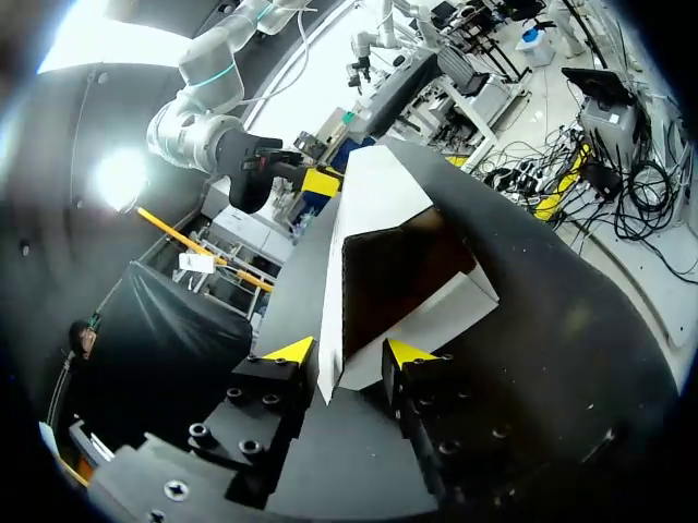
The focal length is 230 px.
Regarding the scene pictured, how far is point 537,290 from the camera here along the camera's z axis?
94mm

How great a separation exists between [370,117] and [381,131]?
0.199 metres

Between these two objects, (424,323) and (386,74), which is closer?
(424,323)

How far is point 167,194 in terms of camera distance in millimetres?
3211

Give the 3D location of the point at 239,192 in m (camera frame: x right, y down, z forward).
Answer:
(-0.149, -0.085, 0.275)

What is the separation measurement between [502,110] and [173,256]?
17.418 ft

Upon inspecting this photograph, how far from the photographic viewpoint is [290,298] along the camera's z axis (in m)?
0.533

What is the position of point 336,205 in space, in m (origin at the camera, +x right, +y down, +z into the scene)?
(-0.038, -0.137, 0.611)

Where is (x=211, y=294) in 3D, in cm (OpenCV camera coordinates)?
(-205.7, 57.3, 291.9)

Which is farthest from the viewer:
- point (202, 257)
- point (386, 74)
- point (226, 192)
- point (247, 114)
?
point (226, 192)

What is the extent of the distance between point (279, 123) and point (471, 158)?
13.768 feet

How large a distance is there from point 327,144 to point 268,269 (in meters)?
2.688

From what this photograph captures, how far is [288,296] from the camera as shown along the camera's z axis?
55.4 centimetres

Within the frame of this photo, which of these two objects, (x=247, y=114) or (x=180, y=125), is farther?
(x=247, y=114)

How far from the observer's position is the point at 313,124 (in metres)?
4.172

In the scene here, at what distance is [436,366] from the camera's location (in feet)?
0.263

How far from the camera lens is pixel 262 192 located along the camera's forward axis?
11.94 inches

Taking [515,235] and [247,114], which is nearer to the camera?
[515,235]

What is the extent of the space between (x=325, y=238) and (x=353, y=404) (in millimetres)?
400

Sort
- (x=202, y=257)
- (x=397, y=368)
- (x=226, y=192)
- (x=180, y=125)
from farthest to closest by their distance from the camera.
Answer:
(x=226, y=192) → (x=202, y=257) → (x=180, y=125) → (x=397, y=368)

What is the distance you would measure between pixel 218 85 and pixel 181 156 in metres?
0.136

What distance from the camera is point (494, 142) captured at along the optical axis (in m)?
1.227

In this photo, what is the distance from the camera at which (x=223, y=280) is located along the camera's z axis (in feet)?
10.648
